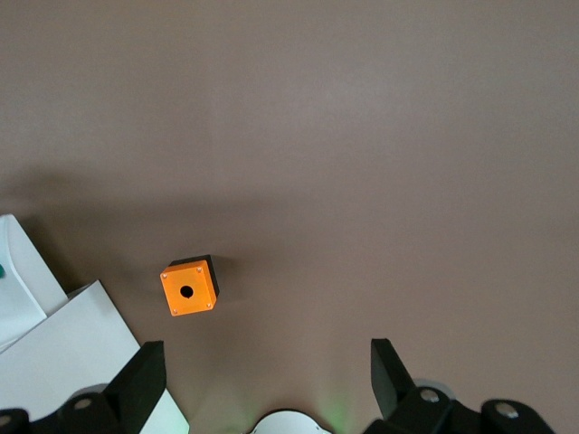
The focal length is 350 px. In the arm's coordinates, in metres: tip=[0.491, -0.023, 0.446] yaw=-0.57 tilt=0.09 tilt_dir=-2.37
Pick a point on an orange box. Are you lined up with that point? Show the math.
Orange box: pixel (190, 282)
Spot straight below the gripper: (287, 199)
Offset right in the image ≈ -0.161 m
Offset up in the image ≈ -0.126 m
Image right, in the arm's axes = (cos(yaw), sin(yaw)) = (cos(-0.57), sin(-0.57)) = (0.842, -0.540)
Image up, in the arm's axes = (-sin(yaw), cos(yaw)) = (0.540, 0.842)
Move = offset right × image right + offset up × image up = -0.161 × (0.842, -0.540) + (-0.126) × (0.540, 0.842) = (-0.204, -0.019) m
Target = tip + move = (0.491, -0.023) + (-0.204, -0.019) = (0.287, -0.042) m
Distance to move = √((-0.204)² + (-0.019)²) = 0.205 m
Lined up (within 0.02 m)? 0.205 ≥ 0.02, so no
